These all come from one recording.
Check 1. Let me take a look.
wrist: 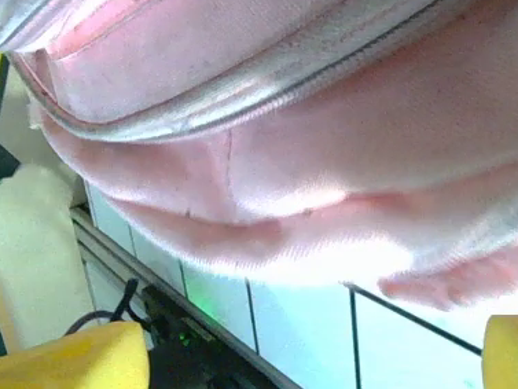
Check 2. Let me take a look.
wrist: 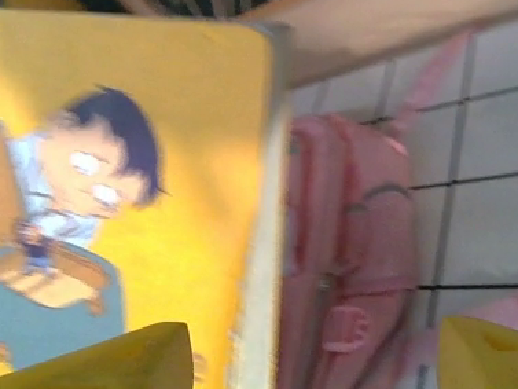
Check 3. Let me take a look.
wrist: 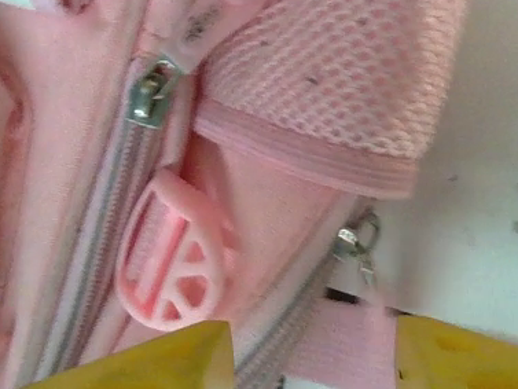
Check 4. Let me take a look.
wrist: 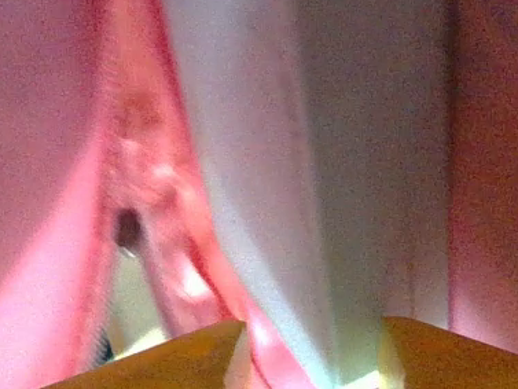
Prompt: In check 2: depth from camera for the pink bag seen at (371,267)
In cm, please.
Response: ~43.0 cm

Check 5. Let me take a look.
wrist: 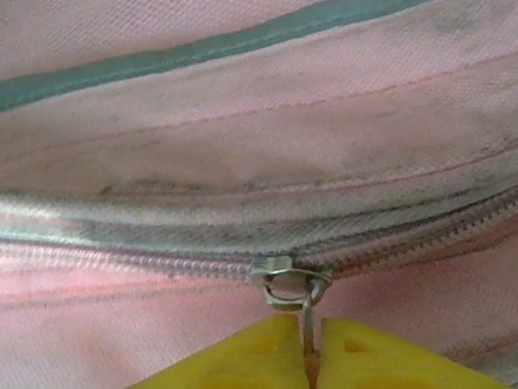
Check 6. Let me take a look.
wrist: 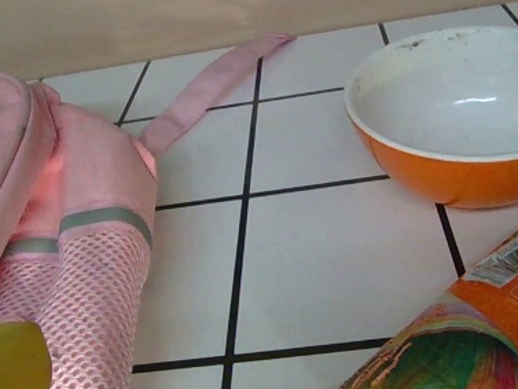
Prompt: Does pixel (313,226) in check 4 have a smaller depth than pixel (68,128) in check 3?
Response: Yes

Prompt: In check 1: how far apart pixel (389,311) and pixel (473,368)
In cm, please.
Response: ~4.6 cm

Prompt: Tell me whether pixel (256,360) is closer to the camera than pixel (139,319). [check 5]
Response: Yes

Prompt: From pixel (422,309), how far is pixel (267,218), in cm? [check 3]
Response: ~5.6 cm

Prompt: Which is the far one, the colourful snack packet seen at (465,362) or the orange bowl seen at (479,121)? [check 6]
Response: The orange bowl

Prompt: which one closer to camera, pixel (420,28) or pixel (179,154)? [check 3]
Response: Pixel (420,28)

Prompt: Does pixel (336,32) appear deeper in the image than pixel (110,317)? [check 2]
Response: Yes

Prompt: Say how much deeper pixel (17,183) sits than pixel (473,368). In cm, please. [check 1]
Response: ~42.1 cm

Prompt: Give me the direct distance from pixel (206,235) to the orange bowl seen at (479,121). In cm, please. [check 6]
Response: ~15.4 cm

